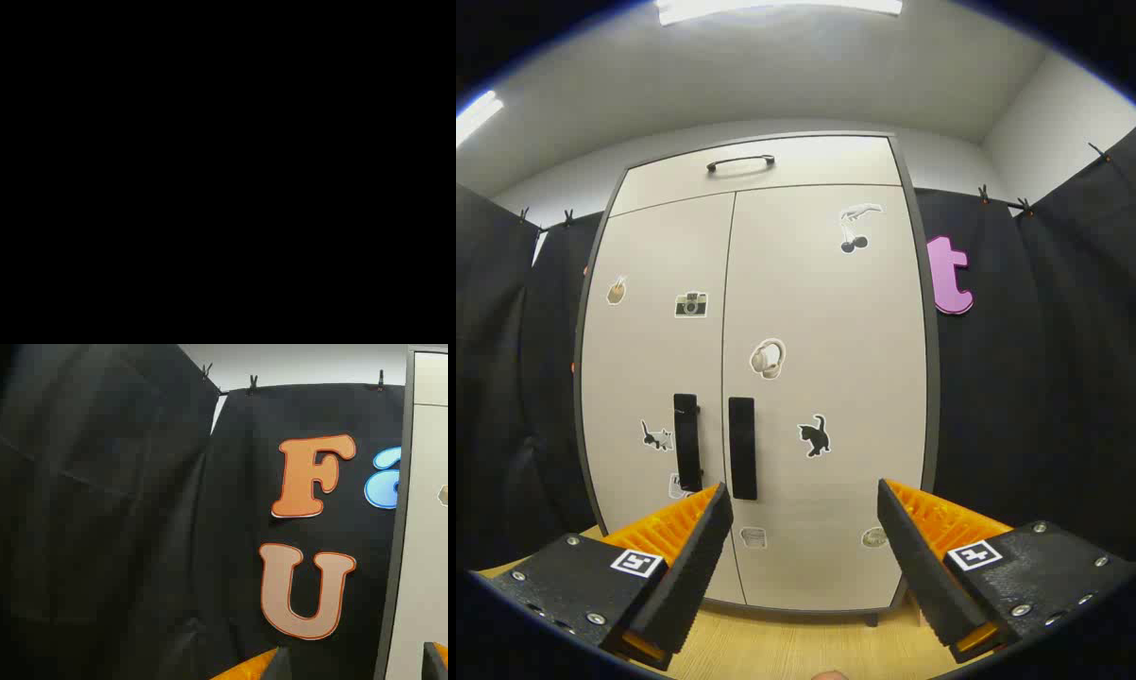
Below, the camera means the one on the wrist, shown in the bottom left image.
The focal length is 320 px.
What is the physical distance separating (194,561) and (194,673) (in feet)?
1.96

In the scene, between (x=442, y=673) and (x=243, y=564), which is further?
(x=243, y=564)

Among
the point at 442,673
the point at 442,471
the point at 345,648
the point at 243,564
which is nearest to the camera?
the point at 442,673

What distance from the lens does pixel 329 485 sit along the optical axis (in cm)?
105.5

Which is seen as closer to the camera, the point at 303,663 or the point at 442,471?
the point at 442,471

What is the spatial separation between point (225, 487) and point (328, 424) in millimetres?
540

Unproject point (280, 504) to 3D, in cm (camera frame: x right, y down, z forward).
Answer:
(21.4, -3.1, 116.9)

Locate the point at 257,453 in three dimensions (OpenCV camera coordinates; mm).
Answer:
(133, -279, 1313)

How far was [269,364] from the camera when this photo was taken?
182.1cm

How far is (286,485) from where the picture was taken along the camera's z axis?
1.18 metres

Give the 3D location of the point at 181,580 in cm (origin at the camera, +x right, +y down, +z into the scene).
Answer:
(-21.1, 34.1, 138.5)

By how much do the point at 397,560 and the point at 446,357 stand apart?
1.505ft

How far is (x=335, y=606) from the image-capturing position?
917 millimetres

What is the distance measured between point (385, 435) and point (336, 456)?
0.663 feet

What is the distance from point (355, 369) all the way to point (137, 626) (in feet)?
5.97

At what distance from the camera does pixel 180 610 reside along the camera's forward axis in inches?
53.38

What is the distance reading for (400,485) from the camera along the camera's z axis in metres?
0.42

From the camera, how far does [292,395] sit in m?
1.30

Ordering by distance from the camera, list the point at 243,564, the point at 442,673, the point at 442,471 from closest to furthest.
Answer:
the point at 442,673 < the point at 442,471 < the point at 243,564

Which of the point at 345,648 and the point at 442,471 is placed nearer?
the point at 442,471

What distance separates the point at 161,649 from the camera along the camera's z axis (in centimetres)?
128.2

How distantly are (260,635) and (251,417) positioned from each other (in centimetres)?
106.4

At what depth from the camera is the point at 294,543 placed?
1.09 m
